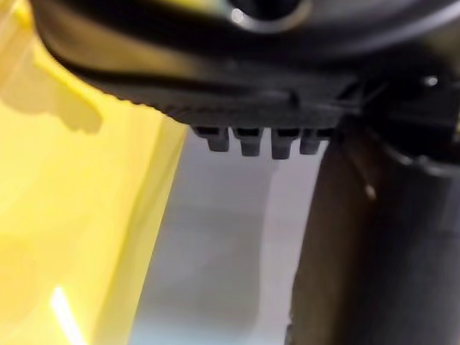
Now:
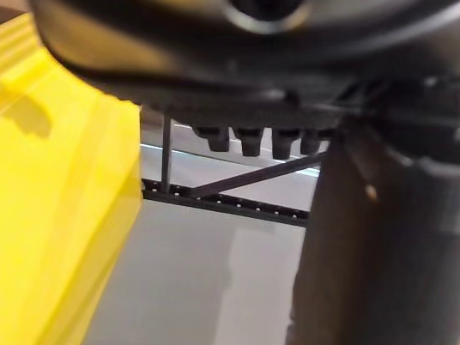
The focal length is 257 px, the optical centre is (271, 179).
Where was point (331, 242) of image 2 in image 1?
on the gripper
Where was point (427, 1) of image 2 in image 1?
on the gripper
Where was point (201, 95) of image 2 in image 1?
on the gripper
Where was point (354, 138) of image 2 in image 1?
on the gripper
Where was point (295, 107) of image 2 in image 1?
on the gripper
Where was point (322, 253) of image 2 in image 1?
on the gripper
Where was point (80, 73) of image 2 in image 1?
on the gripper
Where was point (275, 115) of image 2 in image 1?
on the gripper
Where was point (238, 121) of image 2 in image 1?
on the gripper
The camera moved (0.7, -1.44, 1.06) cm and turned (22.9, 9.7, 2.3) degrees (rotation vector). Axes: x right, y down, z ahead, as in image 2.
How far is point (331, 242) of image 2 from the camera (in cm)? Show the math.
Match in image 1: it moves with the camera, so can't triangulate
Depth ≈ 6.0 cm
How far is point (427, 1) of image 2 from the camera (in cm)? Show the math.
Match in image 1: it moves with the camera, so can't triangulate
Depth ≈ 4.4 cm
